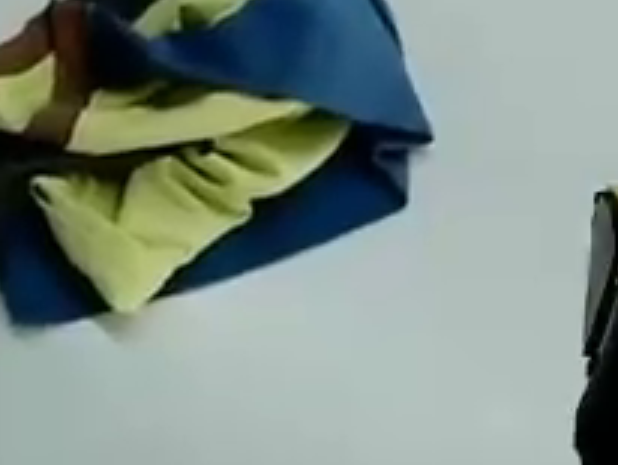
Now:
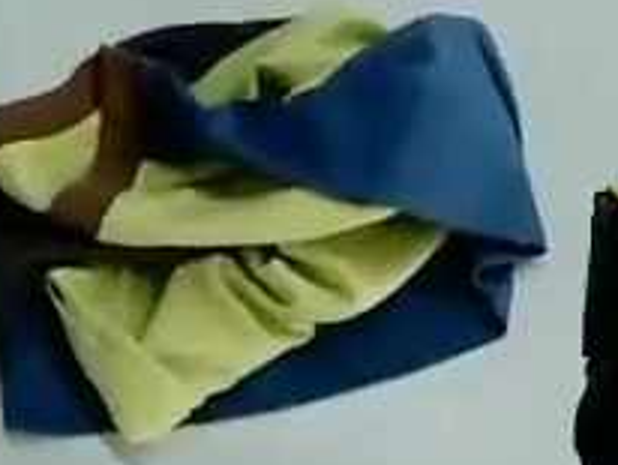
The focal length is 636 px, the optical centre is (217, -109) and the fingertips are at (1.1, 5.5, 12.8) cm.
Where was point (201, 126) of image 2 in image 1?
[141, 52]
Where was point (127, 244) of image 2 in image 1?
[92, 152]
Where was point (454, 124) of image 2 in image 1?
[344, 38]
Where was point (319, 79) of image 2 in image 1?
[230, 11]
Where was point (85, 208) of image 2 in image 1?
[55, 125]
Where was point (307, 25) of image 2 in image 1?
out of view
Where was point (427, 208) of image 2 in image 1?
[329, 102]
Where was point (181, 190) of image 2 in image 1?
[130, 107]
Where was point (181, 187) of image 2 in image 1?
[129, 105]
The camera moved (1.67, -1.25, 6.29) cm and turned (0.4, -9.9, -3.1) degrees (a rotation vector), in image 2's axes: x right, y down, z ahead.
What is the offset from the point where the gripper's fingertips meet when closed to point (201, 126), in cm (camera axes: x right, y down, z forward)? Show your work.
In image 1: (141, 52)
Lens distortion: too large to triangulate
Estimated depth ≈ 22.9 cm
Right of the camera ≈ -0.6 cm
Down from the camera ≈ 8.9 cm
From the fingertips = (right, down, depth) - fingertips = (-0.6, 8.9, 22.9) - (1.1, 5.5, 12.8) = (-1.7, 3.4, 10.1) cm
Would the fingertips close on that exact spot? no
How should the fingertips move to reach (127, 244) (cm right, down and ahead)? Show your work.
In image 1: (92, 152)
Lens distortion: too large to triangulate
Estimated depth ≈ 19.9 cm
Right of the camera ≈ -3.2 cm
Down from the camera ≈ 12.5 cm
From the fingertips = (right, down, depth) - fingertips = (-3.2, 12.5, 19.9) - (1.1, 5.5, 12.8) = (-4.3, 7.0, 7.1) cm
Would the fingertips close on that exact spot? no
